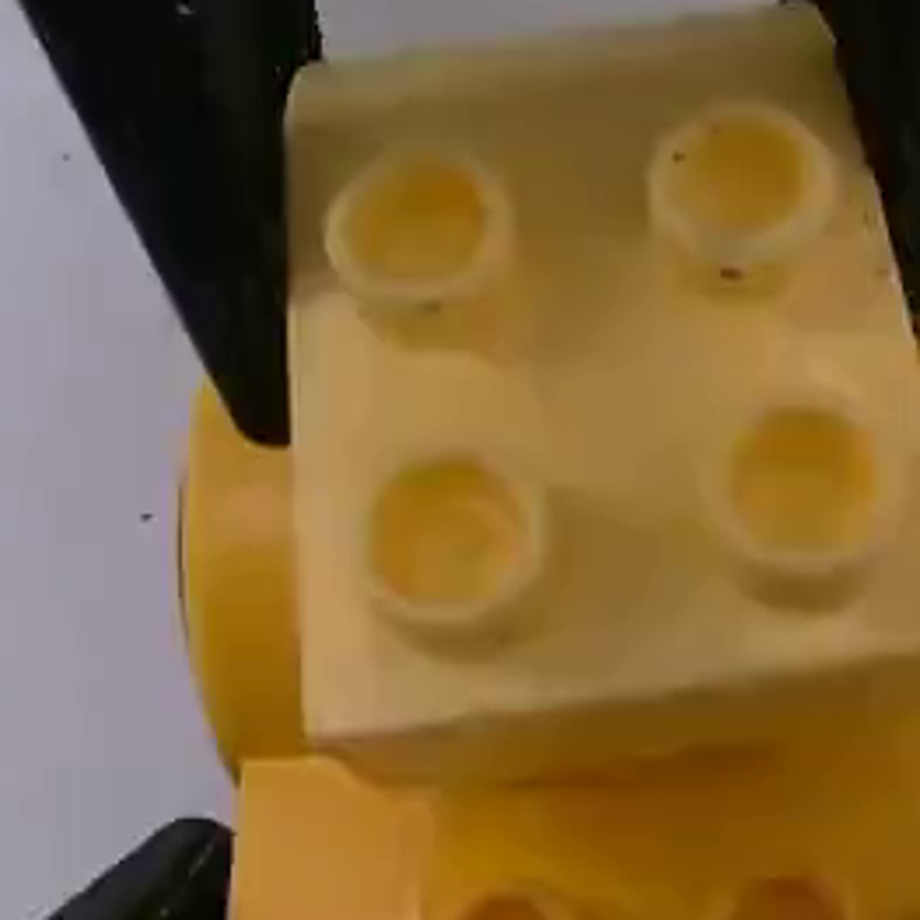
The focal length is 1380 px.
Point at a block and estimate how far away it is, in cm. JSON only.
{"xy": [620, 487], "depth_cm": 7.5}
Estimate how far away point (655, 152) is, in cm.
8.0
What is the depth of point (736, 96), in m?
0.082
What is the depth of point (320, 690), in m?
0.072
